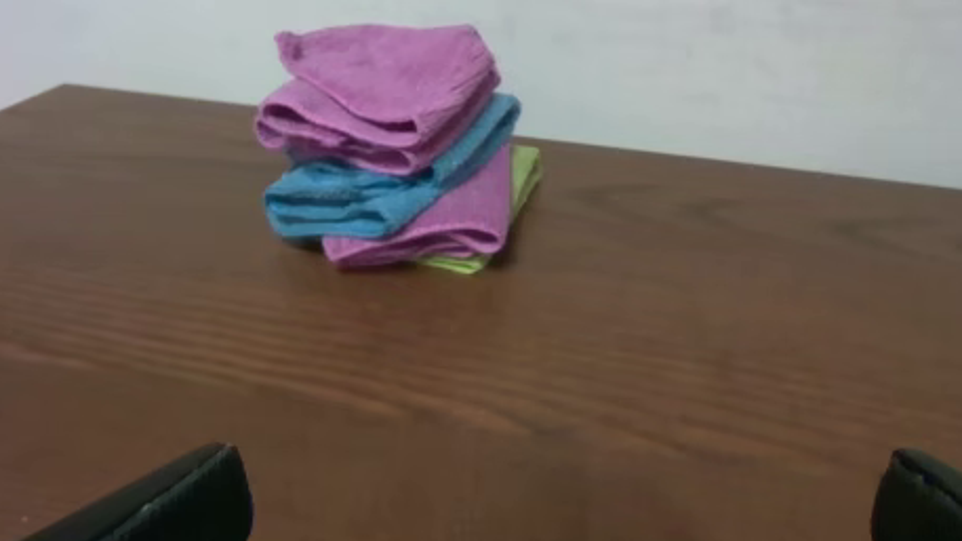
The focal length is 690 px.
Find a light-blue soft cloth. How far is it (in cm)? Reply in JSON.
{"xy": [333, 198], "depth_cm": 40.5}
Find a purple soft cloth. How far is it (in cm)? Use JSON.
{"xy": [459, 228], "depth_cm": 40.8}
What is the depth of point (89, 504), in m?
0.28
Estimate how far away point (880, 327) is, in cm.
41.6
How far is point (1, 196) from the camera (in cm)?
48.4
